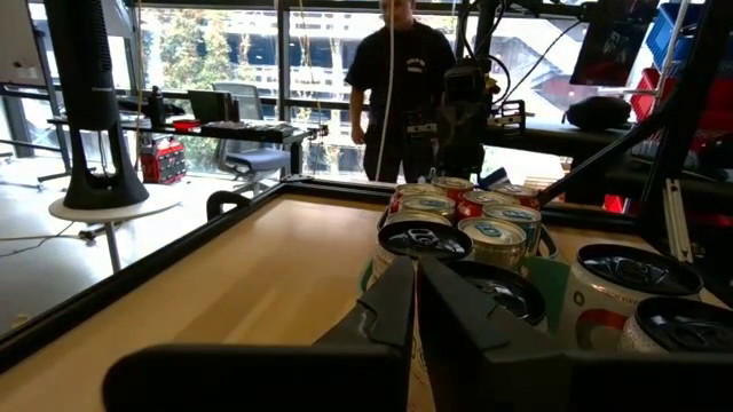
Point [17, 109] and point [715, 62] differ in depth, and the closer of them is point [715, 62].
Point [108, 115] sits 4 ft from the camera.
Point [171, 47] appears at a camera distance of 10 ft.
